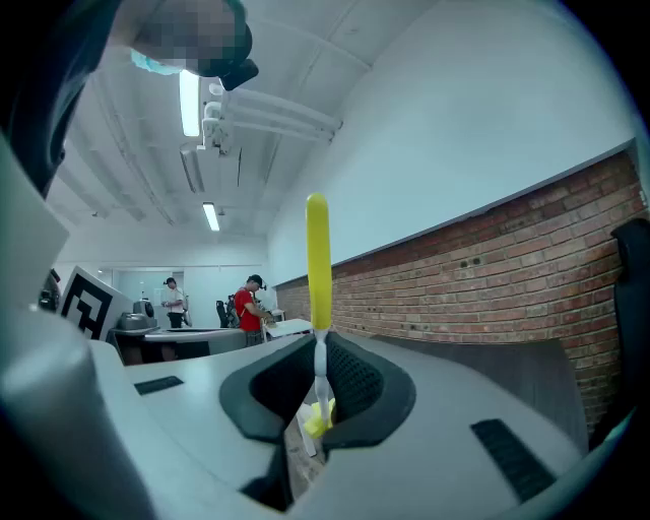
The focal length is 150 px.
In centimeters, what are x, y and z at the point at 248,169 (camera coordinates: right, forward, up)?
(-132.0, 223.5, 151.2)

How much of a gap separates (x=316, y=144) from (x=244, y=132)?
3.323 ft

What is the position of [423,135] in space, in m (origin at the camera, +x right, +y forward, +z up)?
(0.576, 0.668, 0.722)

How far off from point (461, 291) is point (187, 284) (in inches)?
205.13

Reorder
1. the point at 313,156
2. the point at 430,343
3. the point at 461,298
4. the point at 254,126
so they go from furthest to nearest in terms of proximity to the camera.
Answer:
the point at 313,156
the point at 254,126
the point at 430,343
the point at 461,298

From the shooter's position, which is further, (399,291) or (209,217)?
(209,217)

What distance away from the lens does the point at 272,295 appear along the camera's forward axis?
4376mm

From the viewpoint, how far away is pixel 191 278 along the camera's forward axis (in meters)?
3.350

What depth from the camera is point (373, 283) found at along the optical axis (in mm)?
1254

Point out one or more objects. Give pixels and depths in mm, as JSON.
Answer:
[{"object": "yellow brush", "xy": [317, 255], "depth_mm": 89}]

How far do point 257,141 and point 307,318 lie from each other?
2.842 meters

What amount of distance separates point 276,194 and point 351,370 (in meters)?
3.357

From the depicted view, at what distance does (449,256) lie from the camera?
0.734 metres

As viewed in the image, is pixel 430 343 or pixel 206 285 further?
pixel 206 285

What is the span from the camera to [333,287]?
5.839ft

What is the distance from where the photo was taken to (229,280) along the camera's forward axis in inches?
151.89

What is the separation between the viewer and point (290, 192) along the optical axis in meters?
2.695

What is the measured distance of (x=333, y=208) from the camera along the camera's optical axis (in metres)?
1.507
